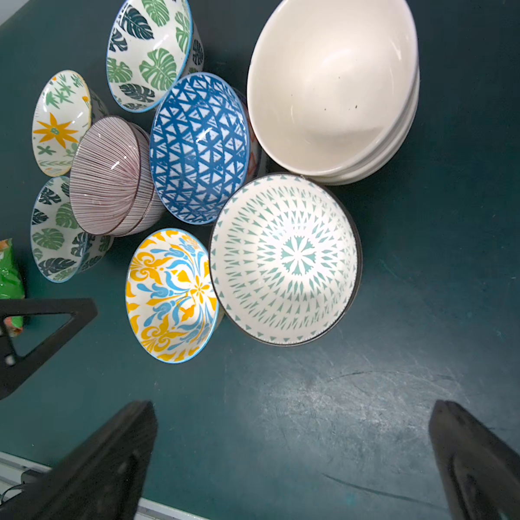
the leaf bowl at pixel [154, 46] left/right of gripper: left
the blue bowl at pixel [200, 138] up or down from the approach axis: up
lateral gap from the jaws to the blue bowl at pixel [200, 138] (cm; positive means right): -8.6
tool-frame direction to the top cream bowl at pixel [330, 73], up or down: up
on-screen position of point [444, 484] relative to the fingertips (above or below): below
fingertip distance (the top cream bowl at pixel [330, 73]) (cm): 23.7
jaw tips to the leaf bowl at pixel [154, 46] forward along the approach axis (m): 0.346
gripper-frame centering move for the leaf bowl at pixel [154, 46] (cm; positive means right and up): -15.4, 14.0
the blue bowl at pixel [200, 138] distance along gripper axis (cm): 25.3
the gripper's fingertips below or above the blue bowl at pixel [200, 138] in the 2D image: below
